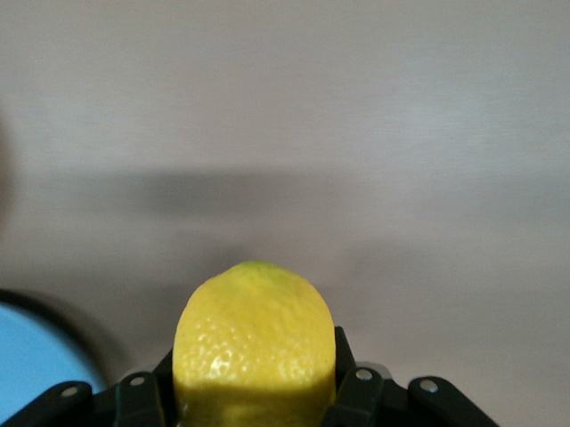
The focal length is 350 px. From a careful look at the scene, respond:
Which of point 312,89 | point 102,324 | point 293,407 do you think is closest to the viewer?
point 293,407

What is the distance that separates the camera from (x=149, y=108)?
22.3 cm

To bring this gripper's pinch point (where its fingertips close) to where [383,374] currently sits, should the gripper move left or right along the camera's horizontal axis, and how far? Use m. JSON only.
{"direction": "right", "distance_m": 0.072}

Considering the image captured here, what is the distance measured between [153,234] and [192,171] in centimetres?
5.2

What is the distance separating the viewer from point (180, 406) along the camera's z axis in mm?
112

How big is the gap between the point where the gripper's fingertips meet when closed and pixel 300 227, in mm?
83

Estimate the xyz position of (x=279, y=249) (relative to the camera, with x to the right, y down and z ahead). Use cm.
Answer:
(-0.5, 2.3, 22.9)

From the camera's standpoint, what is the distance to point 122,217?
23.6 centimetres

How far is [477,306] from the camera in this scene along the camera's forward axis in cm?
22.2

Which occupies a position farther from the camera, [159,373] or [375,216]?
[375,216]

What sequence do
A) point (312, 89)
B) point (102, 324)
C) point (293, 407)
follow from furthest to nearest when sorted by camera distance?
point (102, 324) > point (312, 89) > point (293, 407)

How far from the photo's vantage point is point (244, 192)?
8.89 inches

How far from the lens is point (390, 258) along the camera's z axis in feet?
0.732

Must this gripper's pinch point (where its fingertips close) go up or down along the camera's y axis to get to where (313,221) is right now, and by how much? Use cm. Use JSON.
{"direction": "up", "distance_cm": 5.5}

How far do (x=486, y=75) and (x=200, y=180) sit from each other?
18.6cm

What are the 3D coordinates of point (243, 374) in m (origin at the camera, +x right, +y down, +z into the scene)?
(-0.014, 0.051, 0.110)

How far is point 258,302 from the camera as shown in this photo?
0.123 meters

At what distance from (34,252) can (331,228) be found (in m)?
0.214

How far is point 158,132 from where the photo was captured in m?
0.225

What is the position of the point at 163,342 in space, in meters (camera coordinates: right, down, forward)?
(-0.090, 0.092, 0.248)

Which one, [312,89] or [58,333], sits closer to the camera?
[312,89]

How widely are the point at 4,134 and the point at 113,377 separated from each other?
190 millimetres

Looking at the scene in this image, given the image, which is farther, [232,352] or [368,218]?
[368,218]

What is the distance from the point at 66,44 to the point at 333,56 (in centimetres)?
17.3

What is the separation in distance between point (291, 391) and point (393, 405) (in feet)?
0.104

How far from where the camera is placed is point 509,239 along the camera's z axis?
21.4 cm

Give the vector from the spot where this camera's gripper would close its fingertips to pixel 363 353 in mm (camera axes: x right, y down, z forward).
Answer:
(63, 35, 71)
